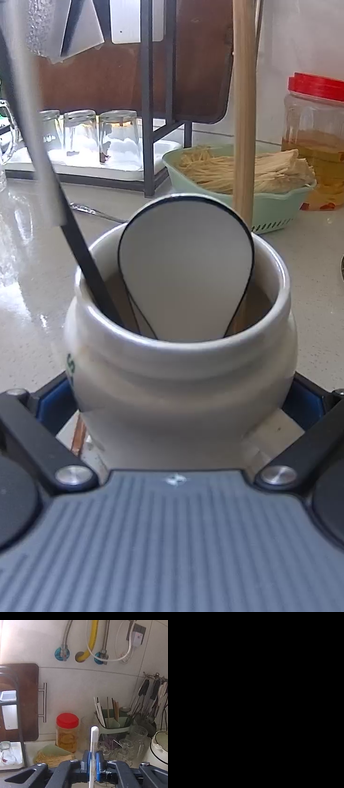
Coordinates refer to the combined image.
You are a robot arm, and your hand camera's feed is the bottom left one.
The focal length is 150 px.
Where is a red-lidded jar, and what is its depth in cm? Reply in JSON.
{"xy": [67, 731], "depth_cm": 58.0}
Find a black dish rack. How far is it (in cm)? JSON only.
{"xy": [20, 727], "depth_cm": 41.8}
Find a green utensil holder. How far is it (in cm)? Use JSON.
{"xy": [114, 723], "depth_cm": 66.8}
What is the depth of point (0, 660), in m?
0.425
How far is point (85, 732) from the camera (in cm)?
63.9
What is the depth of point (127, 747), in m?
0.574
